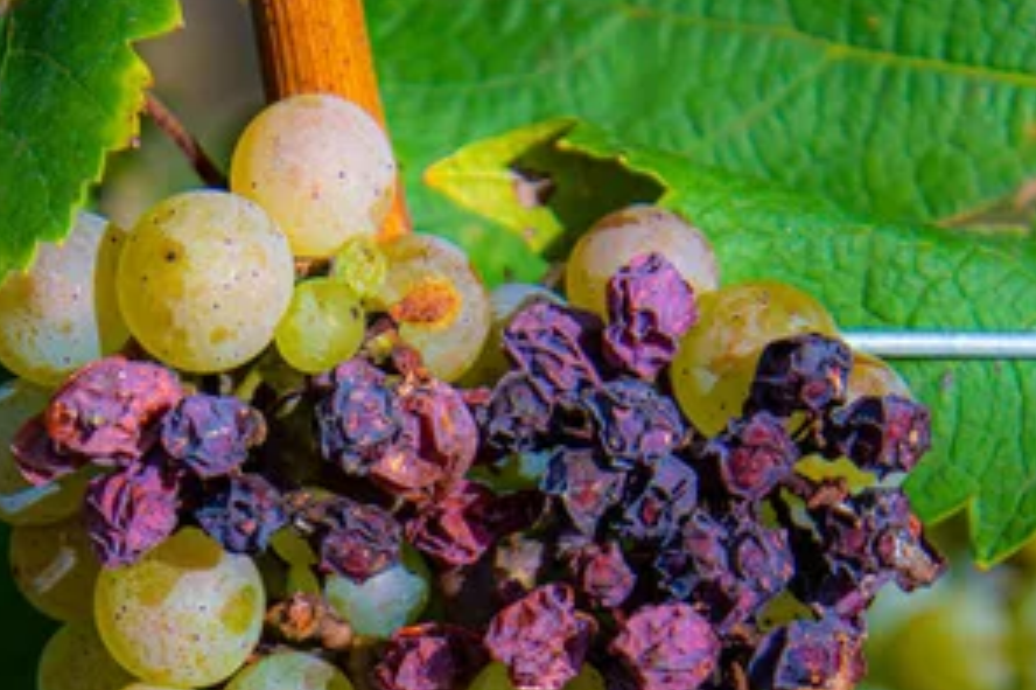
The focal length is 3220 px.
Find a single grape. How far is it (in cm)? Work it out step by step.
Pixel: (204, 281)
Edges: (183, 369), (229, 194)
Span in pixels = √((229 − 183)² + (369 − 194)²) = 181 px
Real span ≈ 1.4 cm
Depth = focal length × real span ÷ span in pixels = 3220 × 1.4 ÷ 181 = 24.9 cm
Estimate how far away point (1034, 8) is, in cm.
33.9
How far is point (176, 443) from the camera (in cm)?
25.5
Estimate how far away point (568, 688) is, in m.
0.26
